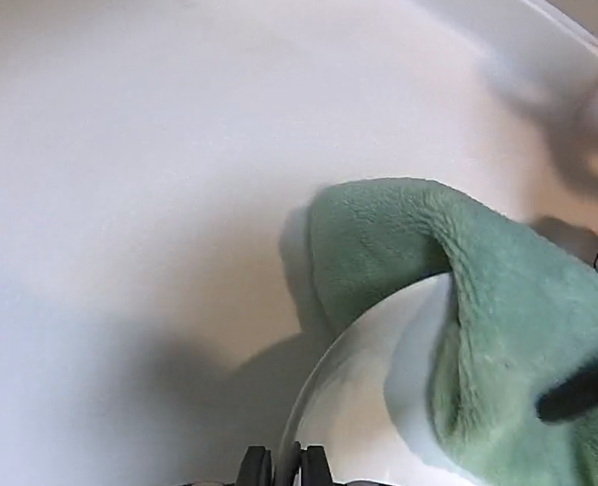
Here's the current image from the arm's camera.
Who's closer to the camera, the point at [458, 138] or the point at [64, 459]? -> The point at [64, 459].
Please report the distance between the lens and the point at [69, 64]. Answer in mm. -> 328mm.
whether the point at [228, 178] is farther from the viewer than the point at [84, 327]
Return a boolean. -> True
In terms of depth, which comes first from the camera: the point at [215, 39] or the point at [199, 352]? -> The point at [199, 352].
